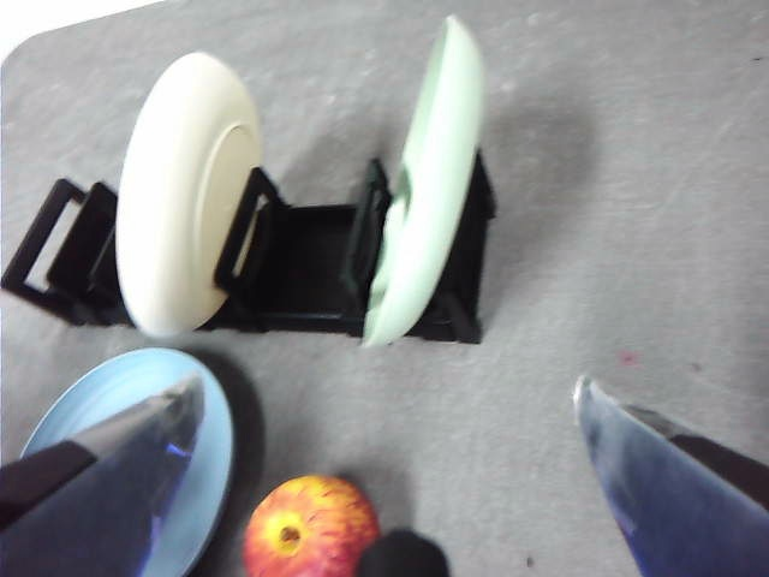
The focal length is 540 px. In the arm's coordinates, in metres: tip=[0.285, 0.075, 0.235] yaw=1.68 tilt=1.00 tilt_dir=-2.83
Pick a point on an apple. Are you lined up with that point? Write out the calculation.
Apple: pixel (314, 525)
Going straight down, the gripper lands at: (508, 544)
Offset right in the image ≈ -0.092 m
Offset up in the image ≈ 0.003 m
Image right, in the arm's axes = (cos(yaw), sin(yaw)) = (cos(1.68), sin(1.68)) = (-0.109, 0.994)
Image up, in the arm's axes = (-sin(yaw), cos(yaw)) = (-0.994, -0.109)
Move = offset right × image right + offset up × image up = -0.092 × (-0.109, 0.994) + 0.003 × (-0.994, -0.109) = (0.007, -0.092) m
Target = tip + move = (0.285, 0.075) + (0.007, -0.092) = (0.292, -0.017) m
Length of the move = √(0.007² + (-0.092)²) = 0.092 m
Lined up (within 0.02 m)? 0.092 ≥ 0.02, so no
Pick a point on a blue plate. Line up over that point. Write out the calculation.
Blue plate: pixel (129, 378)
Going straight down, the gripper lands at: (508, 544)
Offset right in the image ≈ -0.290 m
Offset up in the image ≈ 0.134 m
Image right, in the arm's axes = (cos(yaw), sin(yaw)) = (cos(1.68), sin(1.68)) = (-0.109, 0.994)
Image up, in the arm's axes = (-sin(yaw), cos(yaw)) = (-0.994, -0.109)
Move = offset right × image right + offset up × image up = -0.290 × (-0.109, 0.994) + 0.134 × (-0.994, -0.109) = (-0.102, -0.303) m
Target = tip + move = (0.285, 0.075) + (-0.102, -0.303) = (0.183, -0.228) m
Length of the move = √((-0.102)² + (-0.303)²) = 0.320 m
Lined up before moving (within 0.02 m)? 0.320 ≥ 0.02, so no
